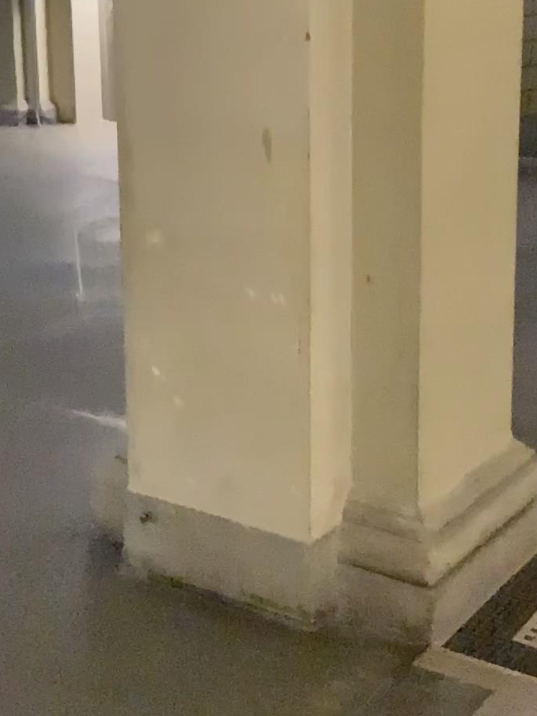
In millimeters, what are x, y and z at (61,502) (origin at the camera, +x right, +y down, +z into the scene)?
(-607, 421, 3786)

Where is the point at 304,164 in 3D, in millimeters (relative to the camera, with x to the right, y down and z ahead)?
(80, -427, 2788)

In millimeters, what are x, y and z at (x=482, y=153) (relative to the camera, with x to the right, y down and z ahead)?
(519, -495, 3044)

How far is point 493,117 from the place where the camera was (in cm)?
304

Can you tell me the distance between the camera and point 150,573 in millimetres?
3333

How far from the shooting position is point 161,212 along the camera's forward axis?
9.98 feet

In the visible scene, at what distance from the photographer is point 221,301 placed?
3.00m

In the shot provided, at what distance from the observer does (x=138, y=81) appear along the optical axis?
2981 millimetres

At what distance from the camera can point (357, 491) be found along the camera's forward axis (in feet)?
10.3

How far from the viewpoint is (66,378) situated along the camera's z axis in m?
4.88

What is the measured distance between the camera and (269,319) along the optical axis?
2922mm

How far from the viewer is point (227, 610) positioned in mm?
3156
